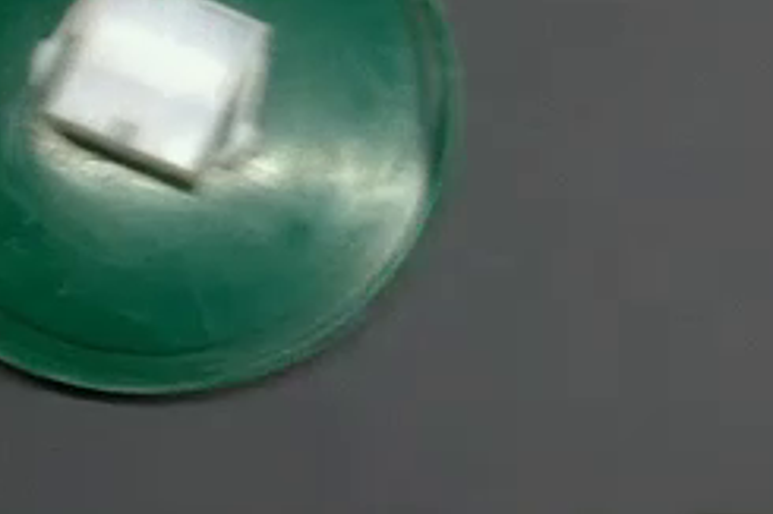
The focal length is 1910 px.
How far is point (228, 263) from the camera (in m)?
0.280
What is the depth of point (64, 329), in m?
0.275
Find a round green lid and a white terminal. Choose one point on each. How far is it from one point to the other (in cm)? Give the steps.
Round green lid: pixel (102, 266), depth ≈ 27.7 cm
White terminal: pixel (149, 70), depth ≈ 28.2 cm
Difference across the image ≈ 2.9 cm
Depth difference = 28.2 - 27.7 = 0.5 cm
Total distance = √(difference across the image² + depth difference²) = √(2.9² + 0.5²) = 2.9 cm
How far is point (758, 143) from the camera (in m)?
0.300
